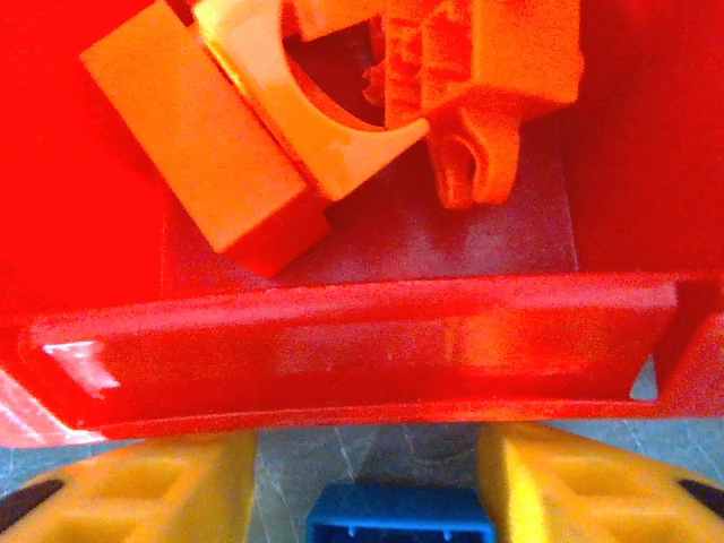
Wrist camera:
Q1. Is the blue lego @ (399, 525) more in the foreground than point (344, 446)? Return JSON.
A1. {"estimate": true}

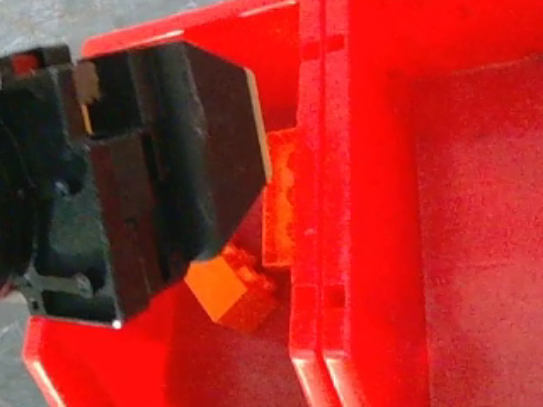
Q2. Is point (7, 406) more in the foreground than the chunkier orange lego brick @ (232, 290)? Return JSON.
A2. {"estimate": false}

